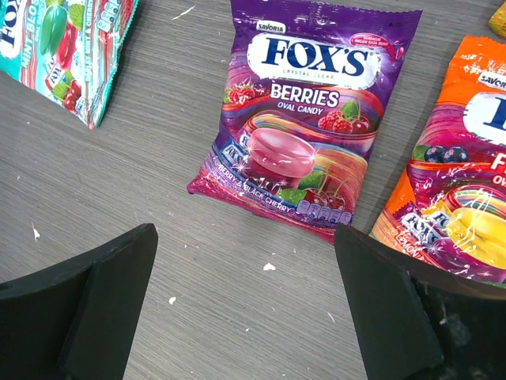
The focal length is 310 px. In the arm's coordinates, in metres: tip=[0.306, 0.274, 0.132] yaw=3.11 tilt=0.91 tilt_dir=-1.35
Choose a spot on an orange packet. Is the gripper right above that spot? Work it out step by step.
Orange packet: pixel (443, 215)
Going straight down, the gripper lands at: (286, 215)
Gap right in the image ≈ 0.107 m
Gap up in the image ≈ 0.002 m
Image right, in the arm's axes = (cos(yaw), sin(yaw)) = (cos(3.11), sin(3.11)) = (-1.000, 0.032)
Image up, in the arm's axes = (-sin(yaw), cos(yaw)) = (-0.032, -1.000)
Move = gap right * image right + gap up * image up = 0.107 * (-1.000, 0.032) + 0.002 * (-0.032, -1.000) = (-0.107, 0.001) m
Target = tip + move = (0.306, 0.274) + (-0.107, 0.001) = (0.199, 0.275) m
Length of the move = sqrt((-0.107)^2 + 0.001^2) = 0.107 m
Lined up (within 0.02 m)? 0.107 >= 0.02, so no
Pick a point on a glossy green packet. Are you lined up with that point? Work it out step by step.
Glossy green packet: pixel (60, 45)
Going straight down, the gripper lands at: (286, 215)
Gap right in the image ≈ -0.220 m
Gap up in the image ≈ 0.163 m
Image right, in the arm's axes = (cos(yaw), sin(yaw)) = (cos(3.11), sin(3.11)) = (-1.000, 0.032)
Image up, in the arm's axes = (-sin(yaw), cos(yaw)) = (-0.032, -1.000)
Move = gap right * image right + gap up * image up = -0.220 * (-1.000, 0.032) + 0.163 * (-0.032, -1.000) = (0.215, -0.170) m
Target = tip + move = (0.306, 0.274) + (0.215, -0.170) = (0.521, 0.104) m
Length of the move = sqrt(0.215^2 + (-0.170)^2) = 0.274 m
Lined up (within 0.02 m)? 0.274 >= 0.02, so no
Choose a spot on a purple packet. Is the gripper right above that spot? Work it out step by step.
Purple packet: pixel (315, 66)
Going straight down, the gripper lands at: (286, 215)
Gap right in the image ≈ 0.024 m
Gap up in the image ≈ 0.110 m
Image right, in the arm's axes = (cos(yaw), sin(yaw)) = (cos(3.11), sin(3.11)) = (-1.000, 0.032)
Image up, in the arm's axes = (-sin(yaw), cos(yaw)) = (-0.032, -1.000)
Move = gap right * image right + gap up * image up = 0.024 * (-1.000, 0.032) + 0.110 * (-0.032, -1.000) = (-0.028, -0.109) m
Target = tip + move = (0.306, 0.274) + (-0.028, -0.109) = (0.278, 0.165) m
Length of the move = sqrt((-0.028)^2 + (-0.109)^2) = 0.113 m
Lined up (within 0.02 m)? 0.113 >= 0.02, so no
